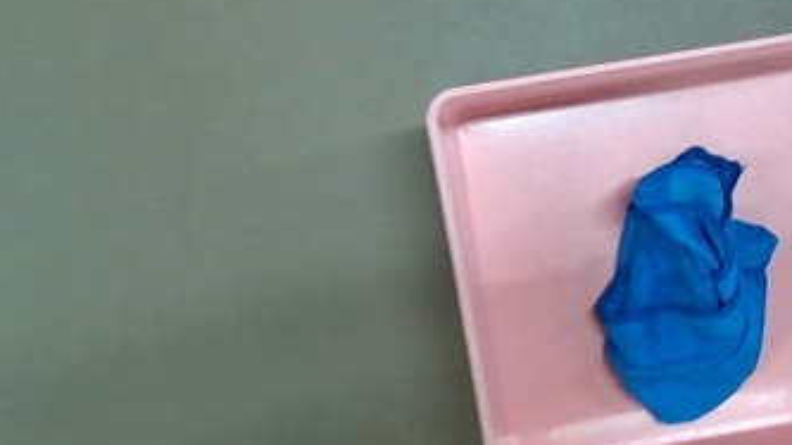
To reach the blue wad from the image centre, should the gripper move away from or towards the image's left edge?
away from
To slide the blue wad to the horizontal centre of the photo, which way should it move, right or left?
left
